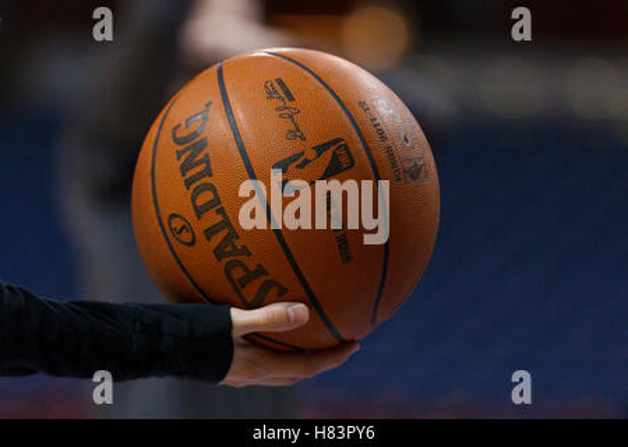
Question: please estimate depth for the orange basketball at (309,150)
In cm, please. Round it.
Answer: Its depth is about 86 centimetres.

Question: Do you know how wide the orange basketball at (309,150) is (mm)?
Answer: roughly 238 millimetres

